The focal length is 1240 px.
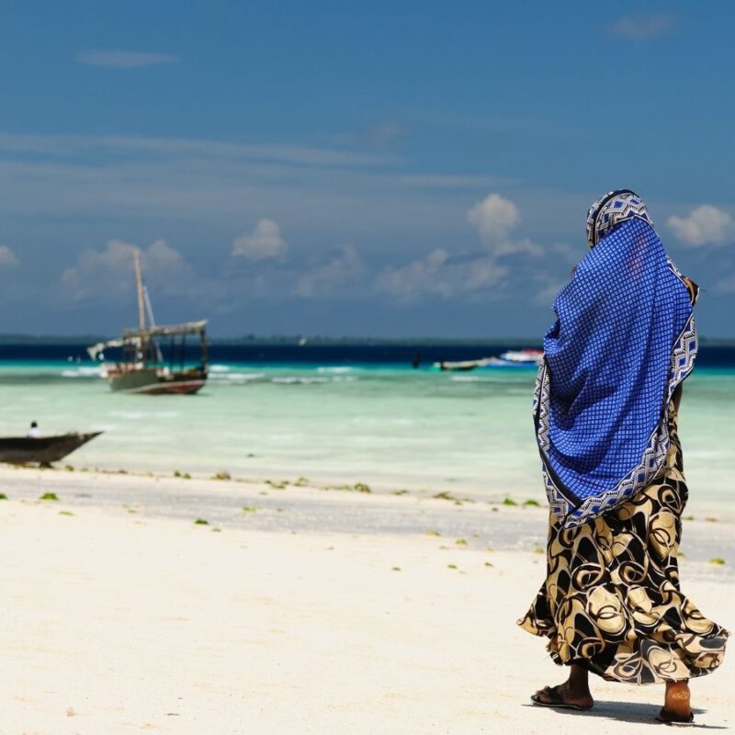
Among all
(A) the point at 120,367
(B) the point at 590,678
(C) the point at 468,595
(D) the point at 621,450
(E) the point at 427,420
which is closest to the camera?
(D) the point at 621,450

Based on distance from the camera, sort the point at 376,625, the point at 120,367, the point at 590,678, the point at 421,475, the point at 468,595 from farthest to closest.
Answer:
the point at 120,367
the point at 421,475
the point at 468,595
the point at 376,625
the point at 590,678

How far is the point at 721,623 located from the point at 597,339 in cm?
375

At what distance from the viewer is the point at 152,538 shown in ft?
34.7

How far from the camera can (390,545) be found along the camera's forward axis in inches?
456

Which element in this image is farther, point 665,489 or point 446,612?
point 446,612

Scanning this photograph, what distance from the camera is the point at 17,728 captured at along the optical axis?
439cm

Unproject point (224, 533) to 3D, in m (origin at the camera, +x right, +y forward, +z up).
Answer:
(-1.33, 11.50, -1.54)

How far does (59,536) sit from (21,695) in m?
5.47

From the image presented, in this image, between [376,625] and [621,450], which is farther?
[376,625]

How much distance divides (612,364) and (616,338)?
0.11 m

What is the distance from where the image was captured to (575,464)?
207 inches

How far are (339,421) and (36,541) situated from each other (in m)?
33.3

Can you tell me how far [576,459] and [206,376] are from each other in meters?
57.6

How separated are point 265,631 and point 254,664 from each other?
0.90m

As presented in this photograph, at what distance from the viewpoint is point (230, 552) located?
10062 mm

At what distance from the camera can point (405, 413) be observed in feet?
158

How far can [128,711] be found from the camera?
4.75 meters

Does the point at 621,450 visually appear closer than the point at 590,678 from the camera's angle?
Yes

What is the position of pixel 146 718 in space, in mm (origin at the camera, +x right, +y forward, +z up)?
(-836, 4680, -1327)

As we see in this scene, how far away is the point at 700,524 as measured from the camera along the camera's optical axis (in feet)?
53.1

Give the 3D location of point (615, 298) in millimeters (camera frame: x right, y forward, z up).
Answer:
(1039, 5188, 291)

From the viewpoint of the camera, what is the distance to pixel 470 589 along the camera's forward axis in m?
9.08
